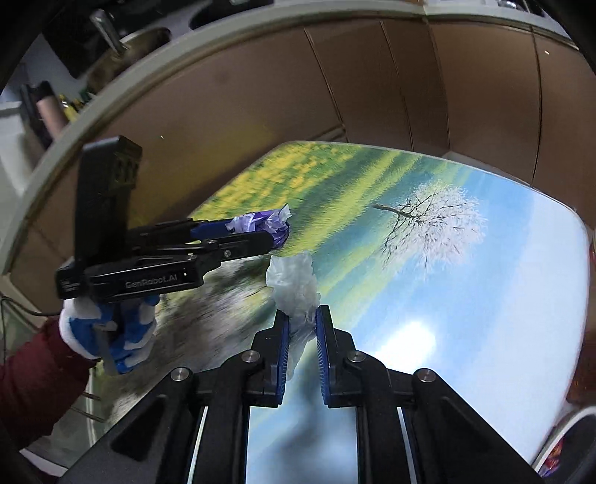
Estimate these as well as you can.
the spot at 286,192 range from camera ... 332 millimetres.
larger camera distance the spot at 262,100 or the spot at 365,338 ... The spot at 262,100.
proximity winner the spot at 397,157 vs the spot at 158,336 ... The spot at 158,336.
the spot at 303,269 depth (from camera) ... 116 millimetres.
